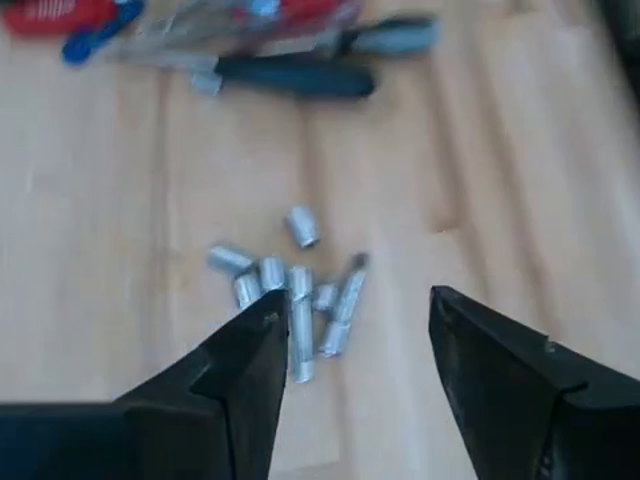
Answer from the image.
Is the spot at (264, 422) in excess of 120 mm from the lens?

No.

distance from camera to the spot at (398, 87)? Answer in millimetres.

351 mm.

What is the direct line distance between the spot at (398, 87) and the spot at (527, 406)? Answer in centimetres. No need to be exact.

32 cm.

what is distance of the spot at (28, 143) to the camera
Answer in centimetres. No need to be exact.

28 cm.

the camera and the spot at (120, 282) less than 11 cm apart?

No.

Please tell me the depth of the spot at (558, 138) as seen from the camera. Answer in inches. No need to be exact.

15 in.

